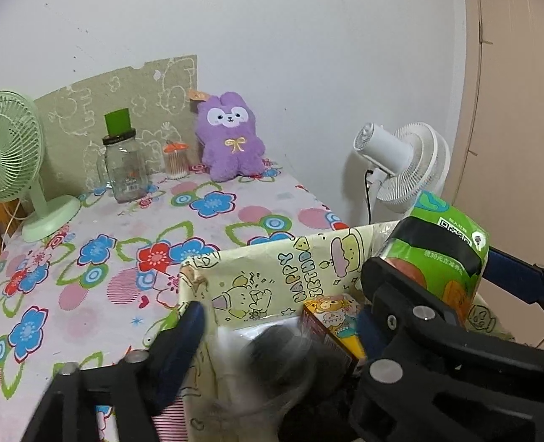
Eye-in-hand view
Measured from the camera, the white floor fan at pixel x=403, y=163 is 640 mm away.
For the small cotton-swab jar at pixel x=176, y=161 versus pixel x=333, y=369, closer to the camera is pixel x=333, y=369.
The cream cartoon-print fabric basket at pixel x=260, y=276 lies at roughly 193 mm from the camera.
Of the green lid at pixel x=119, y=122 and the flowered tablecloth at pixel x=109, y=255, the one farther from the camera is the green lid.
Taking depth into account, the yellow cartoon box at pixel x=336, y=323 and the white floor fan at pixel x=403, y=163 are 611 mm apart.
The scene depth at pixel x=256, y=42 is 532 mm.
The range from the camera to the yellow cartoon box at pixel x=336, y=323 is 174 mm.
Looking through the camera, pixel x=142, y=105 is about 515 mm away.
